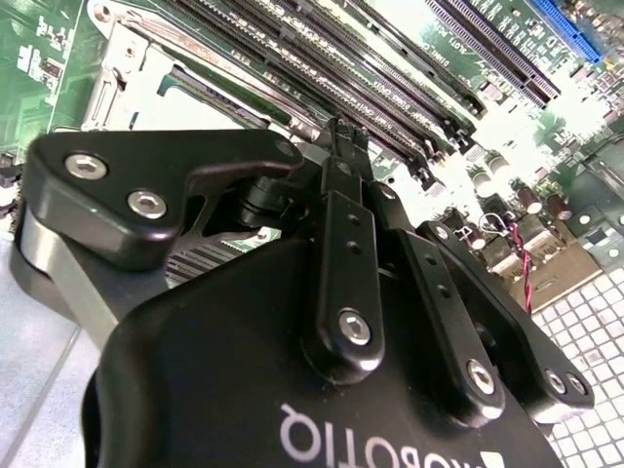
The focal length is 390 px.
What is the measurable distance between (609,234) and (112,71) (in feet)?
0.68

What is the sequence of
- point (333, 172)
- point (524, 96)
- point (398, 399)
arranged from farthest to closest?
point (524, 96) → point (333, 172) → point (398, 399)

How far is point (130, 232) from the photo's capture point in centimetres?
6.9

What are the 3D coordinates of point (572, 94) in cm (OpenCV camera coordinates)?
(10.3, -5.4, 14.9)

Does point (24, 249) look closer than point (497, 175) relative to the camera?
Yes

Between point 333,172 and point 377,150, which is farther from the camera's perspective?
point 377,150

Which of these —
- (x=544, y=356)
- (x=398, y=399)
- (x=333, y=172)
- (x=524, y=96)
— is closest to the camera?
(x=398, y=399)

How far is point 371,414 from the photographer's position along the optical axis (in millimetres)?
65

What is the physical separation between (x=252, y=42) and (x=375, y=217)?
76 mm

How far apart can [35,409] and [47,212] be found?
12.2 cm

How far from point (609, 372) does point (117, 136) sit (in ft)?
0.60

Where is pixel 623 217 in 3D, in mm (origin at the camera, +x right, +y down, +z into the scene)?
(132, -6, 160)

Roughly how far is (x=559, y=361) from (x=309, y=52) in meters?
0.12

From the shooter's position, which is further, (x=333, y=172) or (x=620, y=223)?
(x=620, y=223)

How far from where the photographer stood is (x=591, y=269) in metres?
0.16

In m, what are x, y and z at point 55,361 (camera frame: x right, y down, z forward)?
(-0.109, 0.055, 0.163)

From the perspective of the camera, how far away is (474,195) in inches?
7.10

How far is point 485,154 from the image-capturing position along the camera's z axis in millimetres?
166

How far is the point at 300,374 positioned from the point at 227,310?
0.055 ft

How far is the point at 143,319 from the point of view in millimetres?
60

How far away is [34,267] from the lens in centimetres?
7.9

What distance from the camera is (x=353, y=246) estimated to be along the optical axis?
0.09 meters

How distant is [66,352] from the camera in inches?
6.61
